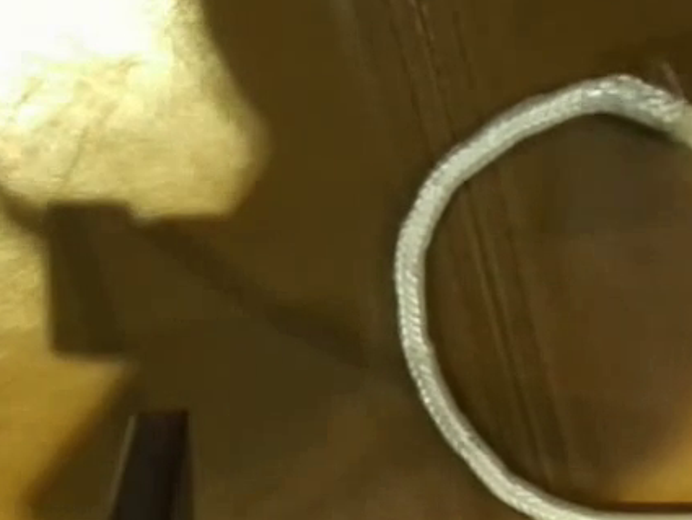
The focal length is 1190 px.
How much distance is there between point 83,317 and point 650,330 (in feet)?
0.37

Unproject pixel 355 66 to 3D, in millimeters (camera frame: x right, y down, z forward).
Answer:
(2, -36, 227)

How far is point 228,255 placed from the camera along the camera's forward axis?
0.24 metres

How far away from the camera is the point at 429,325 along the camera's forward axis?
24.0cm

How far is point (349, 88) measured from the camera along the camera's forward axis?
228 millimetres

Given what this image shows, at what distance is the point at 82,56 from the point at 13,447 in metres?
0.08

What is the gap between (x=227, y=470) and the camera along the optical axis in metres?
0.25

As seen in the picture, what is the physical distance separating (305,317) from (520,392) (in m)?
0.05

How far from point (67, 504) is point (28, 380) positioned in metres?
0.03

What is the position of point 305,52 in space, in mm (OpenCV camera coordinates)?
(-8, -39, 226)

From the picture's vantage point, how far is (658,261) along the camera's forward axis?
0.24 meters

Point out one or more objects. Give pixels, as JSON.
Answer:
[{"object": "white braided cord", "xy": [411, 290]}]

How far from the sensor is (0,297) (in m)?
0.24

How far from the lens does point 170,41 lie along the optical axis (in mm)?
225

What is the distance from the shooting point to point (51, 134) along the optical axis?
9.03 inches
